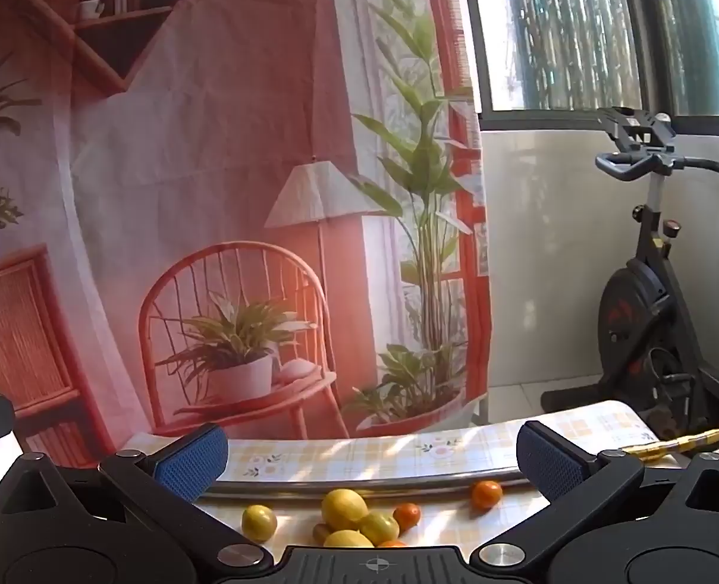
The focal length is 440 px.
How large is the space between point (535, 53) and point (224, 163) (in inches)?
52.27

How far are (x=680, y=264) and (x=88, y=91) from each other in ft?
5.58

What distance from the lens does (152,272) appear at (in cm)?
77.4

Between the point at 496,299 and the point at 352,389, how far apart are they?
75.4 cm

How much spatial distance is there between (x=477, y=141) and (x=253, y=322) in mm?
728

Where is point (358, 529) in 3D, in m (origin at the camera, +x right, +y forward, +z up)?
(-0.003, 0.476, -0.282)

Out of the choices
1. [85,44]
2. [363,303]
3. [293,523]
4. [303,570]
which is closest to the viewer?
[303,570]

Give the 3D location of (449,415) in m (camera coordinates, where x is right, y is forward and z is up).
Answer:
(0.256, 1.217, -0.352)

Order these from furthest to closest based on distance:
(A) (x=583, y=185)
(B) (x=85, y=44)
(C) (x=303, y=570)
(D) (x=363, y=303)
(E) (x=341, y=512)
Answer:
(A) (x=583, y=185) > (D) (x=363, y=303) > (B) (x=85, y=44) > (E) (x=341, y=512) > (C) (x=303, y=570)

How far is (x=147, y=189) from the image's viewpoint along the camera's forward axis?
0.74m

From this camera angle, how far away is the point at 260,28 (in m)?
0.77

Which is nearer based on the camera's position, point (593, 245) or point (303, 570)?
point (303, 570)

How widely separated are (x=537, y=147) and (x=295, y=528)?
4.650ft

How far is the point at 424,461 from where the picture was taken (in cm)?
63.0

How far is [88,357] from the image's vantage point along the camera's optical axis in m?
0.73

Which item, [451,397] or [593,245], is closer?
[451,397]

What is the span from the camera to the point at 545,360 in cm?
161.7

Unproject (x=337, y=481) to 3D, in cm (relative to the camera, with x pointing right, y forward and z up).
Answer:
(-3.1, 56.6, -25.7)

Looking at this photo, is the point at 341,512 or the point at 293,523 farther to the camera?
the point at 293,523

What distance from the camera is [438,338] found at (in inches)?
45.49

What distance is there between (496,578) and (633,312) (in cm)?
141.6

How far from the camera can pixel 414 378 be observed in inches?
44.97

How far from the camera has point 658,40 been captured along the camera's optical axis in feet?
4.18
